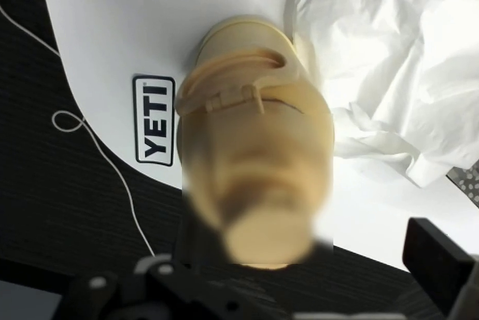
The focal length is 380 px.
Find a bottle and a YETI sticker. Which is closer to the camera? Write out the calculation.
Bottle: pixel (255, 126), depth ≈ 16.6 cm
YETI sticker: pixel (154, 89), depth ≈ 38.7 cm
Compare the depths: 16.6 < 38.7
Closer to the camera: bottle
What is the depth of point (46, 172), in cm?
123.3
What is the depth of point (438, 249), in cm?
13.3
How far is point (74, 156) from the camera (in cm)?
120.5
